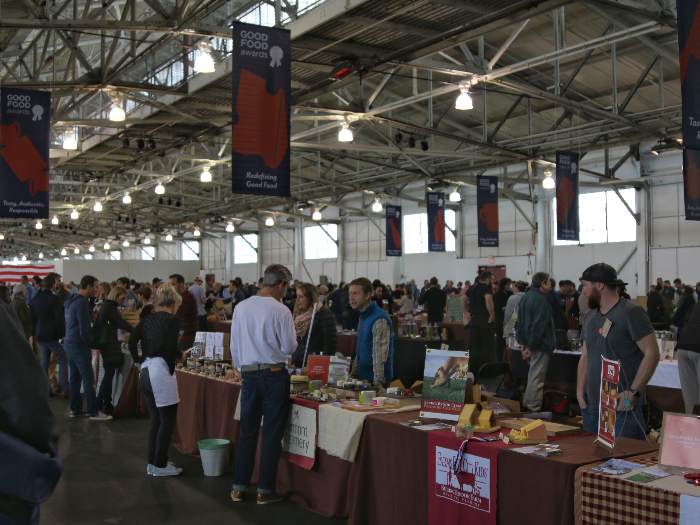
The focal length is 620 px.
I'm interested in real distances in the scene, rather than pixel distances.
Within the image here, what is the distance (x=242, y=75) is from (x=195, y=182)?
21.6 meters

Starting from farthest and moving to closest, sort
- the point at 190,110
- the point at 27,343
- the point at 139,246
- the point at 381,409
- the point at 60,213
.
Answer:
the point at 139,246 → the point at 60,213 → the point at 190,110 → the point at 381,409 → the point at 27,343

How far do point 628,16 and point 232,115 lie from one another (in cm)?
784

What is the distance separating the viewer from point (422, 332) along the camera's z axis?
10.4 m

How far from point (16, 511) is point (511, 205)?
19.6 m

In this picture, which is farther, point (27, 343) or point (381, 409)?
point (381, 409)

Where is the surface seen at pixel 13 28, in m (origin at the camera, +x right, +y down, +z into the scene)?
(-3.74, -2.61, 6.86)

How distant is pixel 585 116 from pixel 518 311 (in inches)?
384

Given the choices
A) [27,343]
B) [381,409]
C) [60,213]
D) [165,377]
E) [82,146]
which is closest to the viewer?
[27,343]

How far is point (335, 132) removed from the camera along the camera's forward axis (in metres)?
18.0

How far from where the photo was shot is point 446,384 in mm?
3525

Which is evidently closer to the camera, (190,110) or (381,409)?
(381,409)

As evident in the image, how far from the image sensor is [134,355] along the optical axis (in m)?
4.75

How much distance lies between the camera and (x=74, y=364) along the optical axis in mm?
6857

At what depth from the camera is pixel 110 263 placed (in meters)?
23.5

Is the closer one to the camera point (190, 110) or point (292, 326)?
point (292, 326)

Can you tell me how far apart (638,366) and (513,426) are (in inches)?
28.0

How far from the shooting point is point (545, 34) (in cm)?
1138

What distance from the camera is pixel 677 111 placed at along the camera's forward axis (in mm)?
12271

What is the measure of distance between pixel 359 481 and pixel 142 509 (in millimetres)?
1550

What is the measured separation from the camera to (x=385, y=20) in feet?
21.3

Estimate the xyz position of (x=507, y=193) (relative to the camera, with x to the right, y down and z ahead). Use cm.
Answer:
(465, -203, 1841)

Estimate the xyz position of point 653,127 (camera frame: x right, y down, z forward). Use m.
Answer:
(6.96, -3.10, 14.39)
